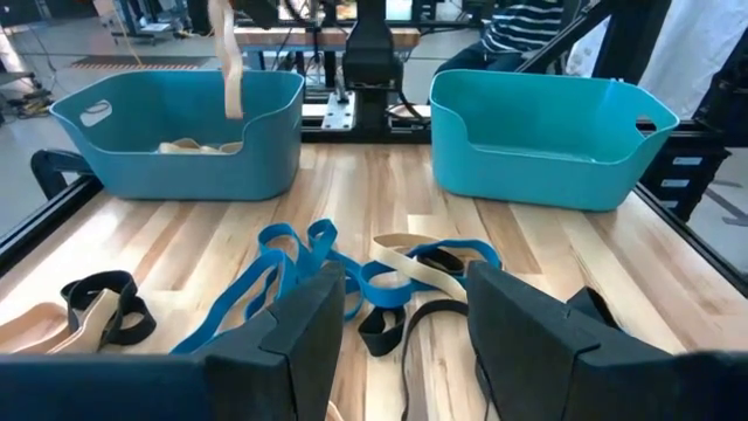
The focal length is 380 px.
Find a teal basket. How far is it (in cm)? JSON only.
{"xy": [539, 140], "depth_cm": 60.7}
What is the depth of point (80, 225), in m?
0.44
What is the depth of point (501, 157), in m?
0.44
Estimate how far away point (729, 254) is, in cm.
175.6
